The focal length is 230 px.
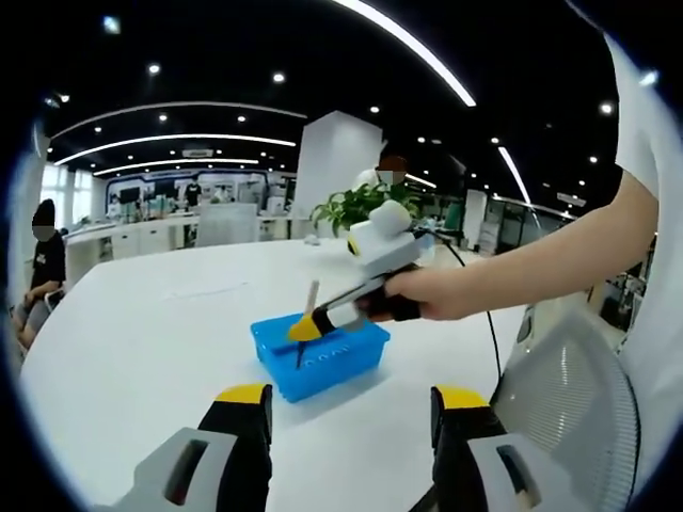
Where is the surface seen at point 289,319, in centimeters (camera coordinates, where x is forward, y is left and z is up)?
(32.3, 9.4, -6.2)

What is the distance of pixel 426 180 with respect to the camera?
4.356 m

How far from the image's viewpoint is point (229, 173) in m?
4.202

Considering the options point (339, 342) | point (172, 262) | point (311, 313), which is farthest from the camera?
point (172, 262)

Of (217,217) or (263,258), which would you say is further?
(217,217)

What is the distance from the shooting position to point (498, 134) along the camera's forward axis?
239.8cm

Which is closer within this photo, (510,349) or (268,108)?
(510,349)

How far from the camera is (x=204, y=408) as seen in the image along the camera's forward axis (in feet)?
0.619

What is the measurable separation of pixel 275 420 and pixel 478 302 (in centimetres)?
24.9

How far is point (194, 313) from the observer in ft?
1.242

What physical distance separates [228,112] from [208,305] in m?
4.245

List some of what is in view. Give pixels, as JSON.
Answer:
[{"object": "office chair", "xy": [566, 396]}, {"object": "blue container", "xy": [358, 344]}, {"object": "tweezers", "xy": [313, 298]}]

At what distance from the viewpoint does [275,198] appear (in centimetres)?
324.1

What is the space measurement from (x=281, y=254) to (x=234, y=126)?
440.3 centimetres

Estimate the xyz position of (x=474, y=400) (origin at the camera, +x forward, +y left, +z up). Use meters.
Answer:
(0.083, -0.057, -0.058)

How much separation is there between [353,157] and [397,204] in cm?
329.9

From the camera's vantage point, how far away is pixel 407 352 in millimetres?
364

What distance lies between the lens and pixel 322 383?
251mm
